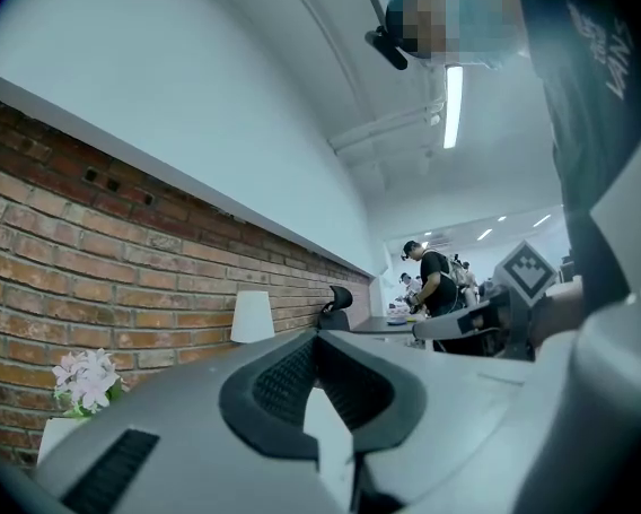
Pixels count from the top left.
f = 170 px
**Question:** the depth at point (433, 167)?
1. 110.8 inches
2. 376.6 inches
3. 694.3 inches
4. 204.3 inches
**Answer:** 1

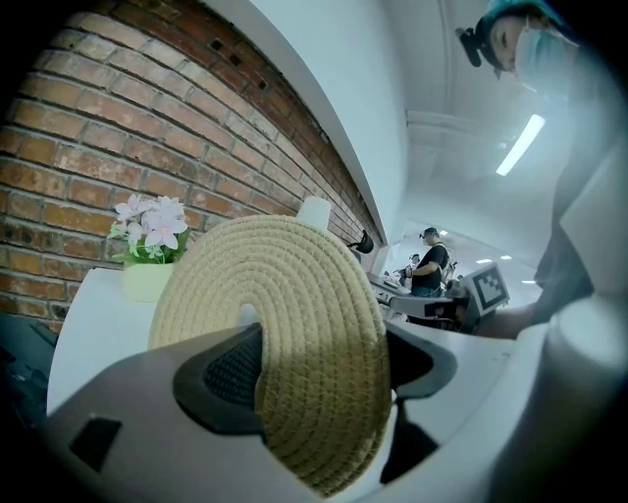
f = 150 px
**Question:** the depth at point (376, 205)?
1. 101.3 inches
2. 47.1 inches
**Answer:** 2

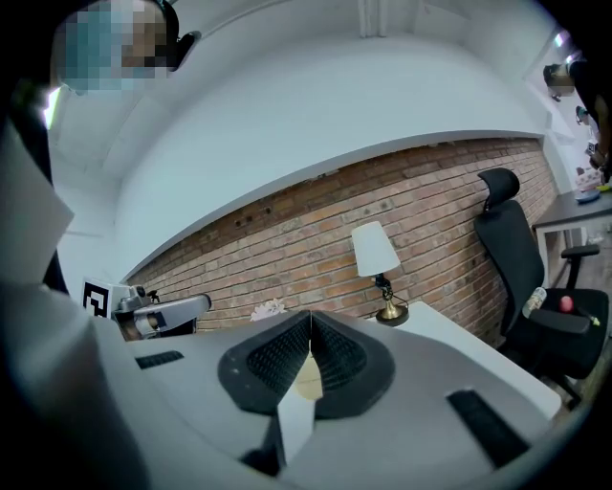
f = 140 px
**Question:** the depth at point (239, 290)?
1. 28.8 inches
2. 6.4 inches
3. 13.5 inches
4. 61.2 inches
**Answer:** 1

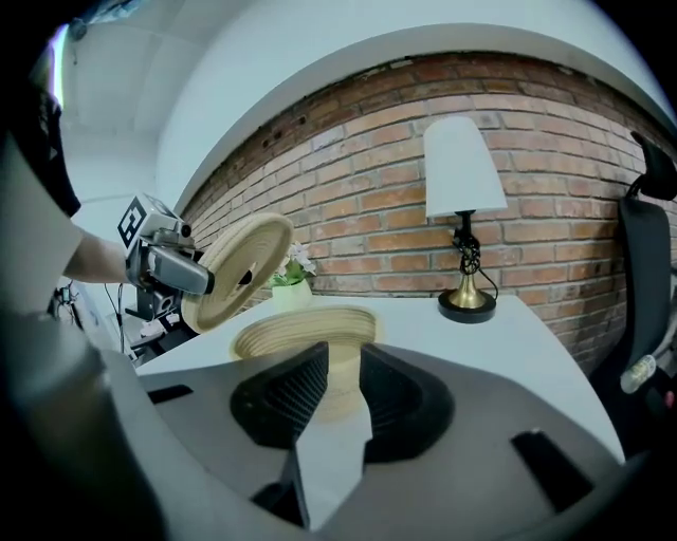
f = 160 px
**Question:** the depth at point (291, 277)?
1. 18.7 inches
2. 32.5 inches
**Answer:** 1

